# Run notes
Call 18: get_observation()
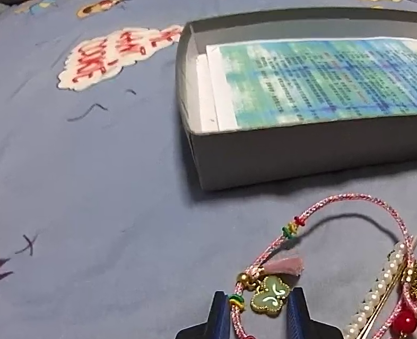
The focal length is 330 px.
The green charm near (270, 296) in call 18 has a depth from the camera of 11.4 cm.
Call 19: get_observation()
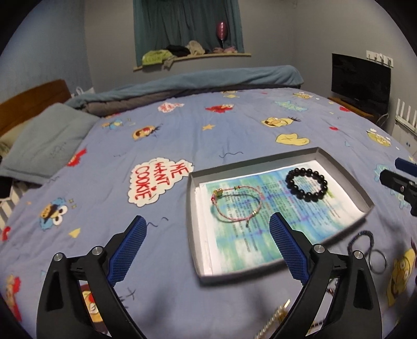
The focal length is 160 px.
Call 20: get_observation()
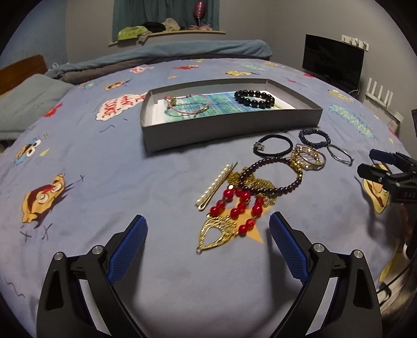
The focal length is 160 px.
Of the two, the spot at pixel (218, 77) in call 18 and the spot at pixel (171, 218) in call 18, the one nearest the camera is the spot at pixel (171, 218) in call 18.
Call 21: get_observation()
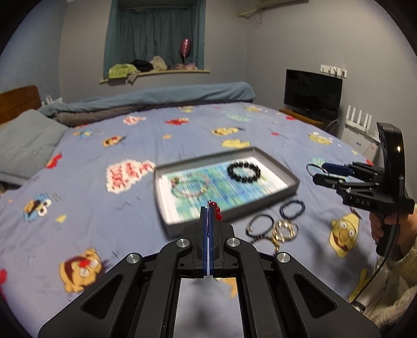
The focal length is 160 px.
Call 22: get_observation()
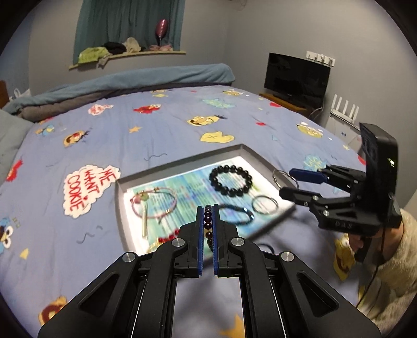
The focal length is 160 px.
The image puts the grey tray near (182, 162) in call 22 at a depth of 31.8 cm.
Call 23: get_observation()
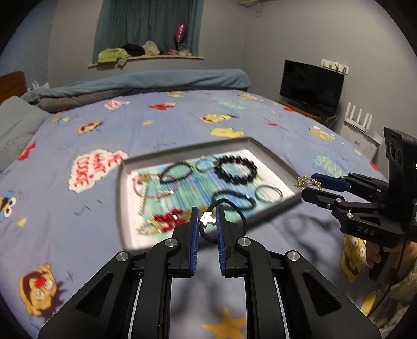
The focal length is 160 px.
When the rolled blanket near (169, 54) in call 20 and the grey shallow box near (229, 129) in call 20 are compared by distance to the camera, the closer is the grey shallow box.
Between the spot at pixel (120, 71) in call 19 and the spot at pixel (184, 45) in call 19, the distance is 108.9 cm.
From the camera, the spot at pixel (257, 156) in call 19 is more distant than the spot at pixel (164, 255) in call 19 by 15.3 cm.
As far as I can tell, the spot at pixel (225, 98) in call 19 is 82.4 cm from the camera.
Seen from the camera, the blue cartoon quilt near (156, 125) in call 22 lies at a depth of 51.3 cm.
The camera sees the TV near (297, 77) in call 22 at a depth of 118.1 cm.
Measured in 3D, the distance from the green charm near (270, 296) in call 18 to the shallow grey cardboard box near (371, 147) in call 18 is 9.2 cm.
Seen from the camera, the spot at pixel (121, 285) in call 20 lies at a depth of 8.1 cm.
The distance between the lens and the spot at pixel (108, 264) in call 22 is 16.9 cm.
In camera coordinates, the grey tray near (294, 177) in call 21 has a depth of 33.3 cm.
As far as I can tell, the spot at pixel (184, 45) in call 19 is 192.9 cm from the camera.
